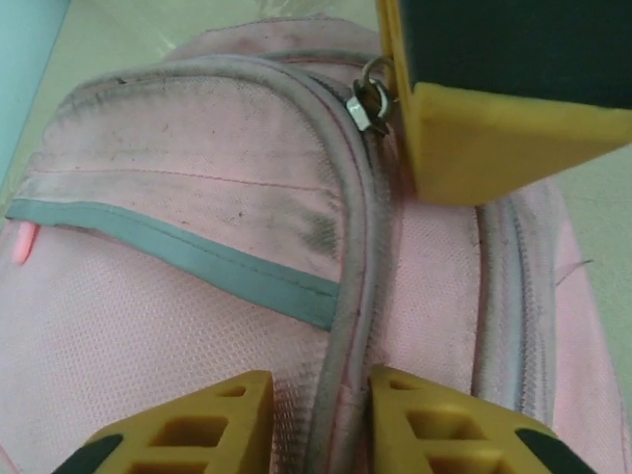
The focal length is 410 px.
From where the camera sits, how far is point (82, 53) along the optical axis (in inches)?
18.41

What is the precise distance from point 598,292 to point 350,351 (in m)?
0.14

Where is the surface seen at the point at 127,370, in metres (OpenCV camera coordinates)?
(-0.056, 0.039, 0.118)

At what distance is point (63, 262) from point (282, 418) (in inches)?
4.60

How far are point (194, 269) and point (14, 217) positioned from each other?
13.3 cm

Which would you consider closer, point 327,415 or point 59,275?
point 327,415

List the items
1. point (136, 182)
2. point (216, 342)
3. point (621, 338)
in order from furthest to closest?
point (621, 338), point (136, 182), point (216, 342)

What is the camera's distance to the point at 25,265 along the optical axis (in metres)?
0.17

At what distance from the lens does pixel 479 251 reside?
10.7 cm

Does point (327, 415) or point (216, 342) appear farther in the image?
point (216, 342)

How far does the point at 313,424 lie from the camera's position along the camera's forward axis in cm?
8.3

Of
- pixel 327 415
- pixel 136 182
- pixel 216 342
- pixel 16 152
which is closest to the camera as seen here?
pixel 327 415

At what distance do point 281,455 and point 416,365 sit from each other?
38 millimetres

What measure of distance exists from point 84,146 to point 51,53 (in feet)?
1.56

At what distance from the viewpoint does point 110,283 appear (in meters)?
0.14

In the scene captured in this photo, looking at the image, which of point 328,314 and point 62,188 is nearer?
point 328,314

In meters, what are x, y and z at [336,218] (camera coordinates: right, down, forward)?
(0.005, -0.004, 0.096)

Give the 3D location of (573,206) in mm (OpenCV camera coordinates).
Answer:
(115, -14, 181)

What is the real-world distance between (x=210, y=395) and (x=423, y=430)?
0.04m

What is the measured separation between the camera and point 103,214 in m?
0.14

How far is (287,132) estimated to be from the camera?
10.6 cm

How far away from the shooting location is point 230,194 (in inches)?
4.39

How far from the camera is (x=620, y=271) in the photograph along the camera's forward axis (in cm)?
16.6
